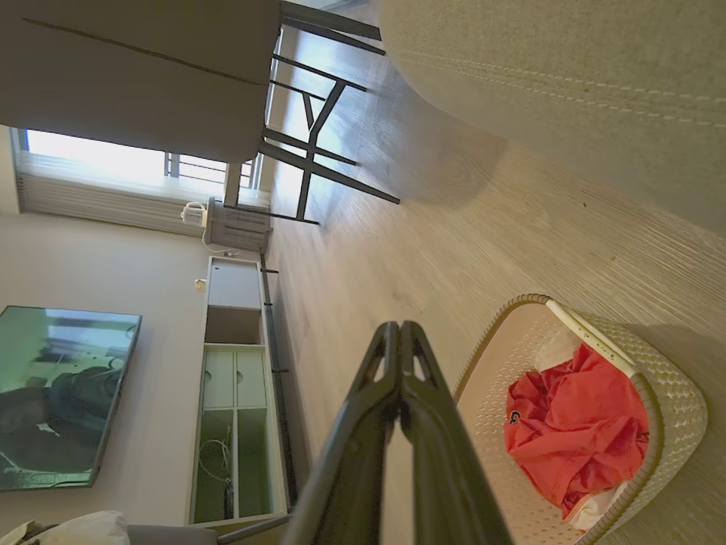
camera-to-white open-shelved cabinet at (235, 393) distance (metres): 1.9
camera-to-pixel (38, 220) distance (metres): 3.4
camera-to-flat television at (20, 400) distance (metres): 1.9
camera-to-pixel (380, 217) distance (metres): 1.3
